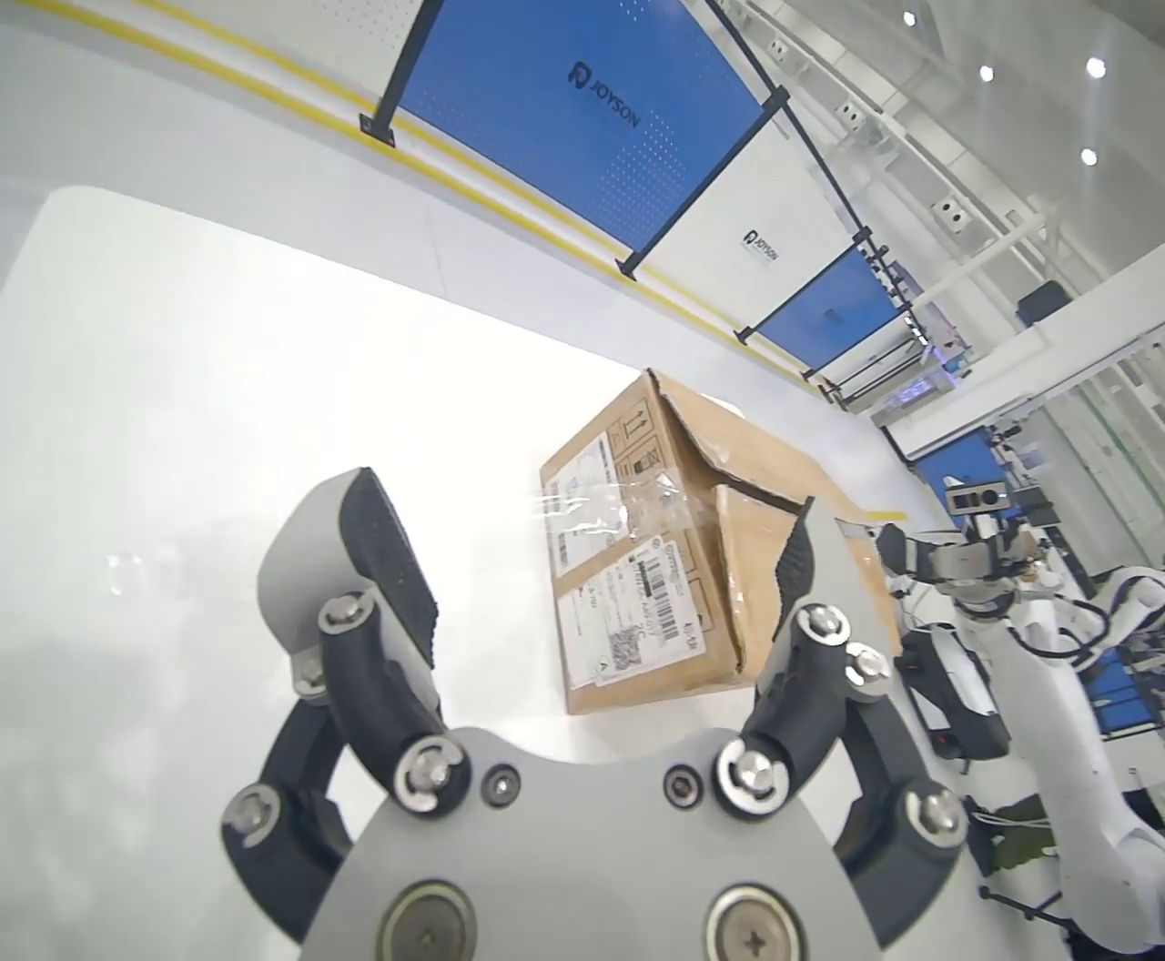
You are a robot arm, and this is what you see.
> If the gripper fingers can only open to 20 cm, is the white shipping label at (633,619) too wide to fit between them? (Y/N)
N
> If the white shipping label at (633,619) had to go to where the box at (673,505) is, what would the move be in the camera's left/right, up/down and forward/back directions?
right by 2.8 cm, up by 8.0 cm, back by 0.4 cm
